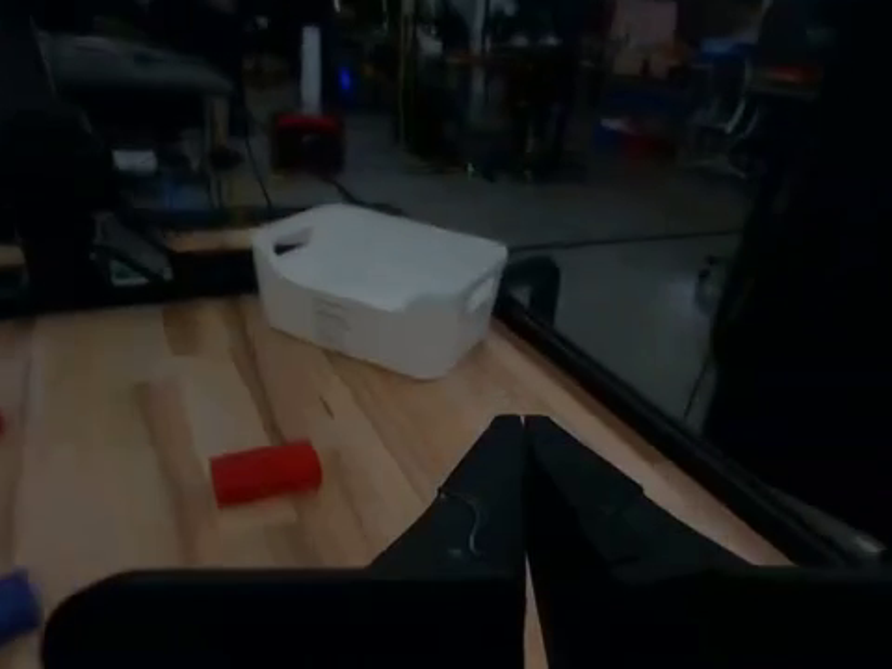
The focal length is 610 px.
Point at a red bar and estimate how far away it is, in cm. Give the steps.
Position in the image: (266, 472)
Endpoints: (212, 483), (320, 463)
Span in the image = √((320 − 212)² + (483 − 463)²) = 110 px
Real span ≈ 6.1 cm
Depth = focal length × real span ÷ span in the image = 610 × 6.1 ÷ 110 = 33.8 cm
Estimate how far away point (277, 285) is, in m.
0.495
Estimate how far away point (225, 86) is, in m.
0.876
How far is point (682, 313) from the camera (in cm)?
282.8
